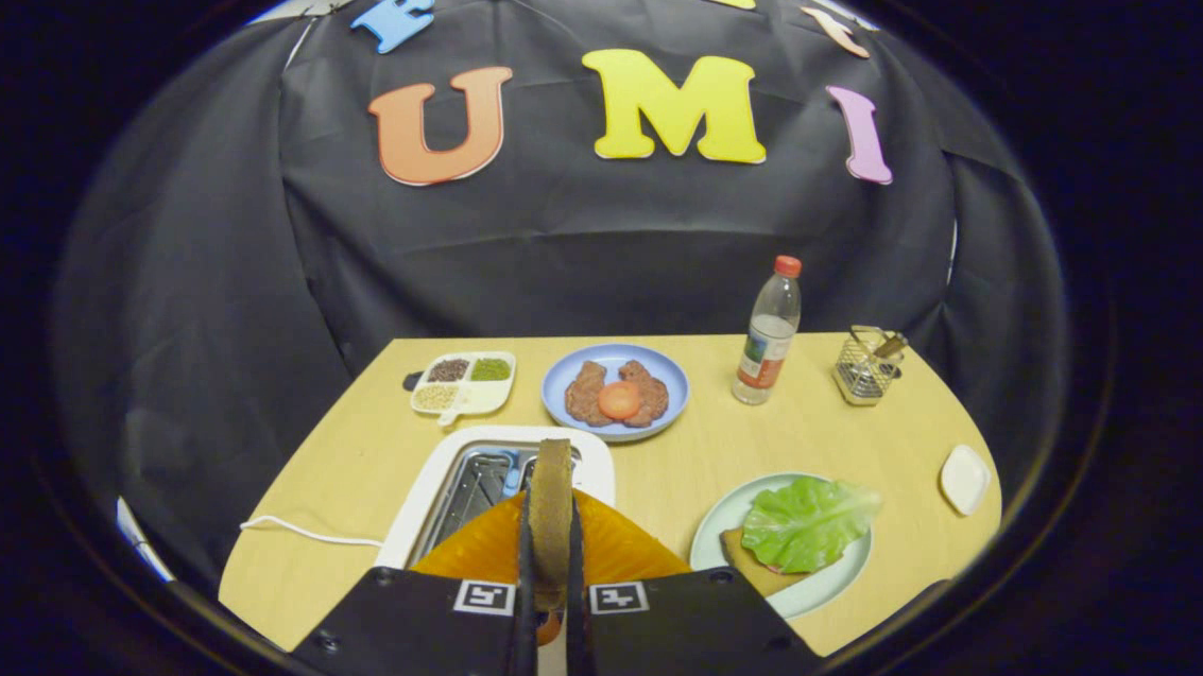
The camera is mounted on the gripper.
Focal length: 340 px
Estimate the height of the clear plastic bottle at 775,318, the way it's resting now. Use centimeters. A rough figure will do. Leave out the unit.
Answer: 23
